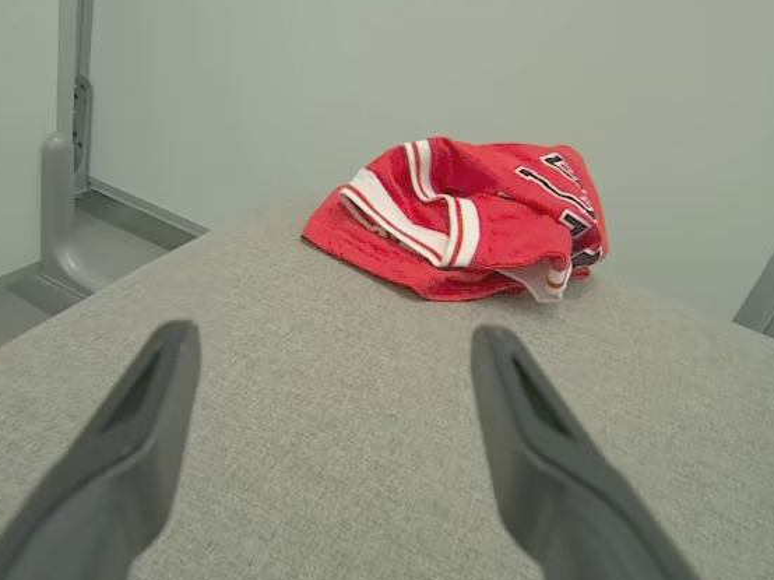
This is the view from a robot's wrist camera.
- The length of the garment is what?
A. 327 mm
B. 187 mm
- B
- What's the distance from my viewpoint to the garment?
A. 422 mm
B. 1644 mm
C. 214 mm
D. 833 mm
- A
